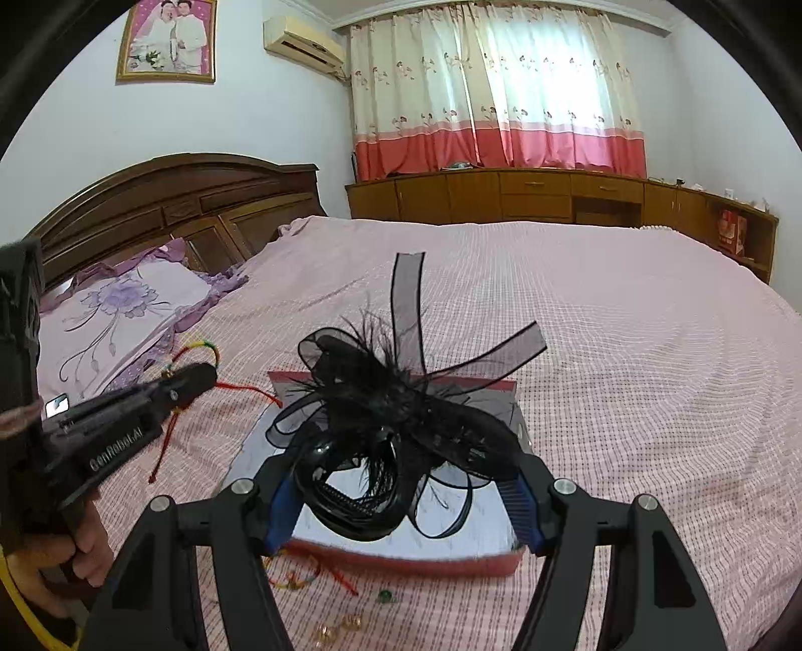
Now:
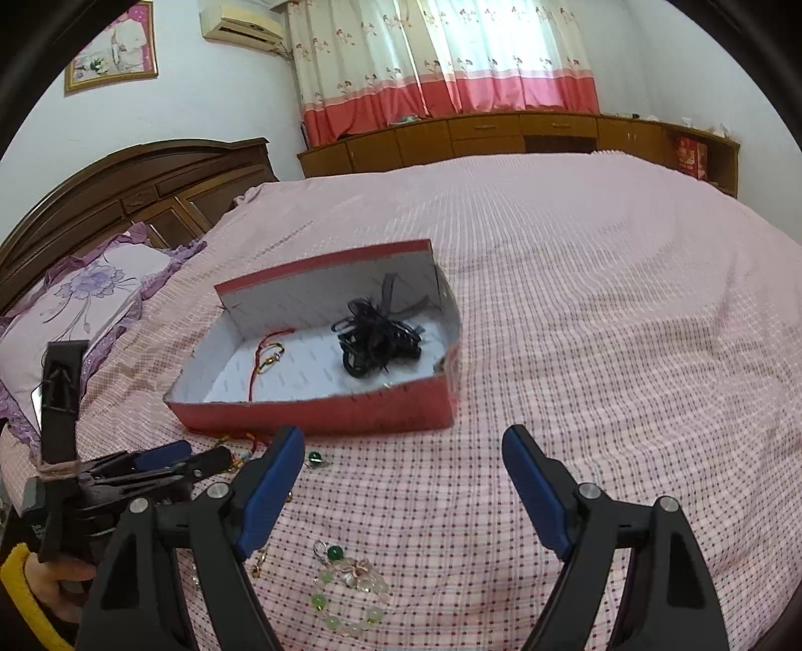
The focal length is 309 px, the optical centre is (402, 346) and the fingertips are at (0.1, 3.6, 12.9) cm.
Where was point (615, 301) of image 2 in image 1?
[667, 449]
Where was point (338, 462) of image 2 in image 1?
[408, 600]
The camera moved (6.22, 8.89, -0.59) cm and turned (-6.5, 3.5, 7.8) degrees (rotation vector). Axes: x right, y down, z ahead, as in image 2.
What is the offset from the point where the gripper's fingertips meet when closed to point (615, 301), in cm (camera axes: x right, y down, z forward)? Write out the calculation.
Same point in image 1: (667, 449)
Lens distortion: too large to triangulate
Depth by eye ≈ 25.1 cm
Right of the camera ≈ 21.2 cm
Down from the camera ≈ -4.5 cm
From the fingertips = (right, down, depth) − fingertips = (21.2, -4.5, 25.1) − (0.1, 3.6, 12.9) = (21.1, -8.1, 12.2) cm
Would the fingertips close on that exact spot? no
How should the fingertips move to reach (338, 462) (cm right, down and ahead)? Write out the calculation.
Same point in image 1: (408, 600)
Lens distortion: too large to triangulate
Depth by eye ≈ 20.1 cm
Right of the camera ≈ -4.4 cm
Down from the camera ≈ 8.0 cm
From the fingertips = (right, down, depth) − fingertips = (-4.4, 8.0, 20.1) − (0.1, 3.6, 12.9) = (-4.5, 4.4, 7.2) cm
Would the fingertips close on that exact spot? no
